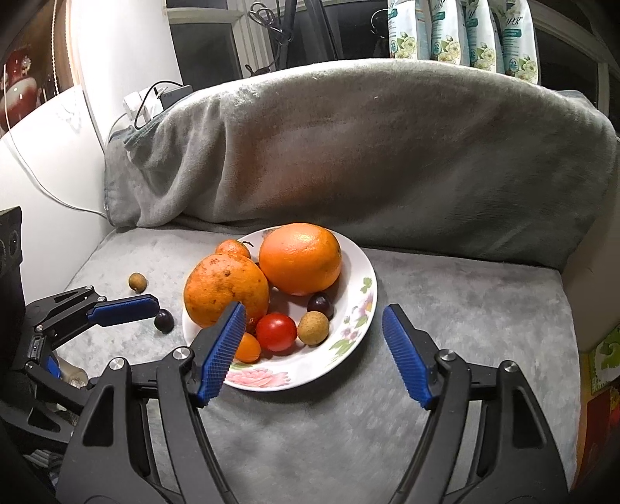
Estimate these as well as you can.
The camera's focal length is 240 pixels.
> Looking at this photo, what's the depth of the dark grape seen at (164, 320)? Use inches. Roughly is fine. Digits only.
8
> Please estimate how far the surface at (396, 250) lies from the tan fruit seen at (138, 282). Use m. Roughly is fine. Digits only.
0.34
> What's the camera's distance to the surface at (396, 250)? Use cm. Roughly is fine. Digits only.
26
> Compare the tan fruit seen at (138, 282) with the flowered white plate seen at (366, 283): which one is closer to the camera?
flowered white plate
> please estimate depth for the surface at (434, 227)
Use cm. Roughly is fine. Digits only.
22
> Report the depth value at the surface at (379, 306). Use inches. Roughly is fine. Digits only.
8
